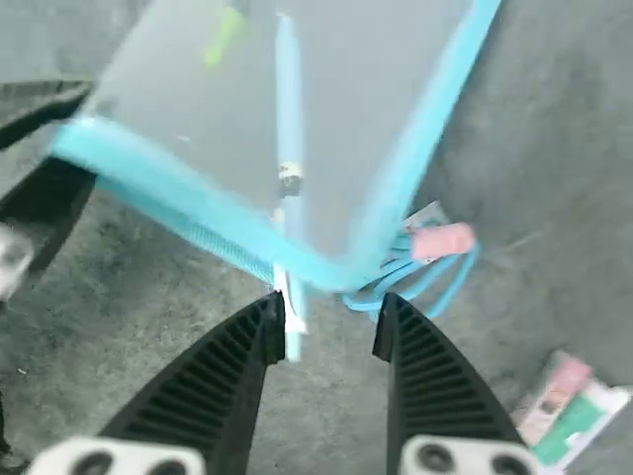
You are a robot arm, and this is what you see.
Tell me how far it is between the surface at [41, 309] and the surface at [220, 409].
around 229 millimetres
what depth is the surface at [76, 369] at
around 271 millimetres
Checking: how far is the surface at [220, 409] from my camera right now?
around 89 millimetres
